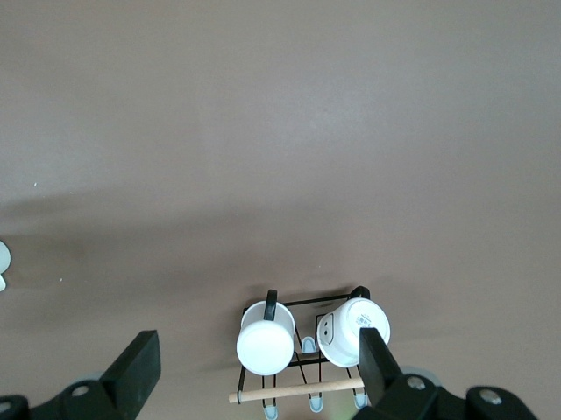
[request] tool tip to the mug rack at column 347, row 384, in tool frame
[reply] right by 4.3 in, down by 9.2 in, forward by 12.1 in
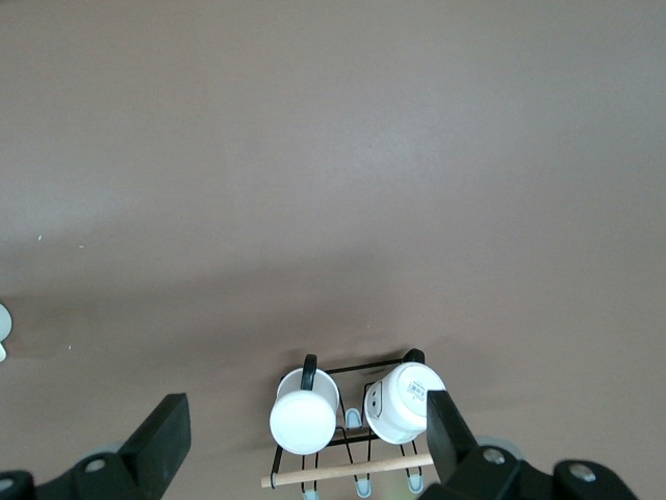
[request] tool tip to the mug rack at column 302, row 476, in tool frame
[reply] left by 1.1 in, down by 10.5 in, forward by 12.6 in
